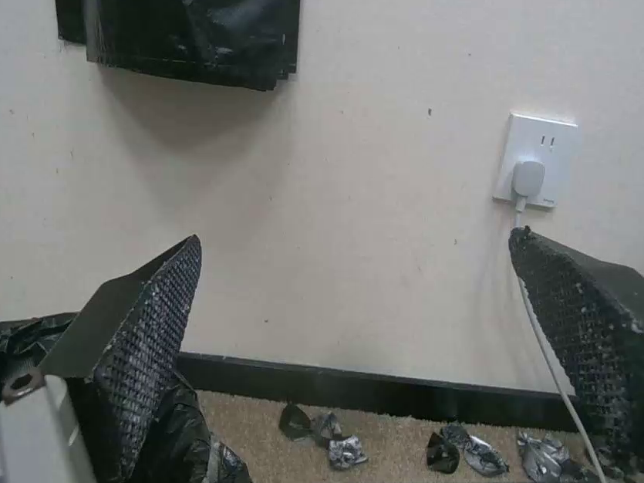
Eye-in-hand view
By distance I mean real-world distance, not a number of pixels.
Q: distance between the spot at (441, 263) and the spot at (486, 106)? 186mm
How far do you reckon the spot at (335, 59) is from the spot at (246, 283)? 286mm
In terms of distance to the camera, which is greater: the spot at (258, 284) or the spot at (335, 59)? The spot at (258, 284)
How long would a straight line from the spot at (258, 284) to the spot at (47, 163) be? 330mm
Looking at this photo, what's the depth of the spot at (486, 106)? 507mm
